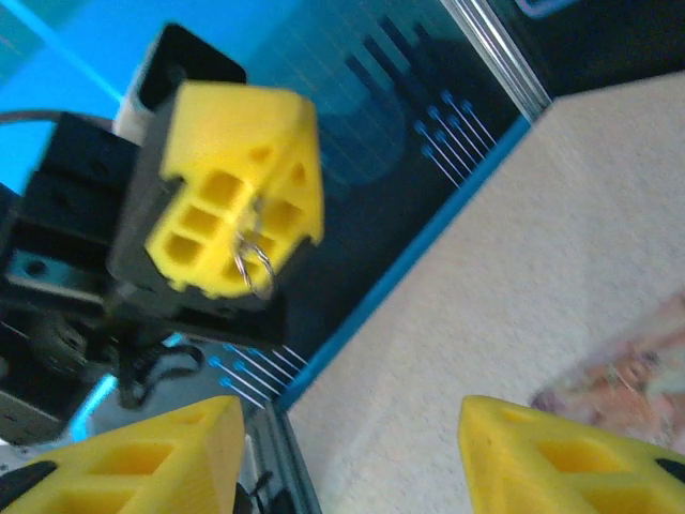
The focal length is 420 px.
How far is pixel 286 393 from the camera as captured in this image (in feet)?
2.44

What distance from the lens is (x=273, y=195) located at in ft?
0.39

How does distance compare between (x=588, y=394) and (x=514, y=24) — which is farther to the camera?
(x=514, y=24)

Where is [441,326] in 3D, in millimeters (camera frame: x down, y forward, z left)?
(84, 545, -127)

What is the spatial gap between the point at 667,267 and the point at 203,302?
409mm

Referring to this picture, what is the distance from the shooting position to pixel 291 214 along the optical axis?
128mm

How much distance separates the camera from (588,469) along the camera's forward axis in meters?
0.07

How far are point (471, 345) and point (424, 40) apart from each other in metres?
0.53

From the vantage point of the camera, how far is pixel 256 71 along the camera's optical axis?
64.6 centimetres

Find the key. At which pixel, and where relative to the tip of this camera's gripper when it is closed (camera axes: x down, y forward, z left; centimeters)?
[255,266], offset (-3.3, 4.0, 3.0)

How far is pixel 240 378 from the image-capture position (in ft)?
2.39

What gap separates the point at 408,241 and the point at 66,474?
741mm

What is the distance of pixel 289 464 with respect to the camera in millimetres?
576

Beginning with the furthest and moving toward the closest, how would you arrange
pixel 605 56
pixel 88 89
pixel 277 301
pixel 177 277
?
pixel 605 56, pixel 88 89, pixel 277 301, pixel 177 277

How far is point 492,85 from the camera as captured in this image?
77.2 cm

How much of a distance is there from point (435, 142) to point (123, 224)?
0.71 meters

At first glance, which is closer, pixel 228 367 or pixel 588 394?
pixel 588 394

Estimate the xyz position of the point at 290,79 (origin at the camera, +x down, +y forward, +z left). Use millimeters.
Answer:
(-289, 664, 85)
